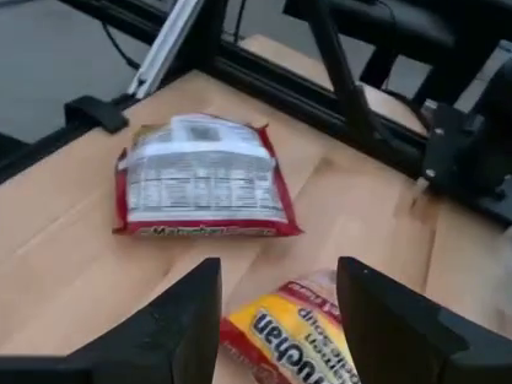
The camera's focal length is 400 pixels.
The span of the red-and-silver Maruchan noodle packet at pixel <201, 187> from edge to edge is 13.4 centimeters.
Along the camera's viewing axis, the red-and-silver Maruchan noodle packet at pixel <201, 187> is 30.0 centimeters out.
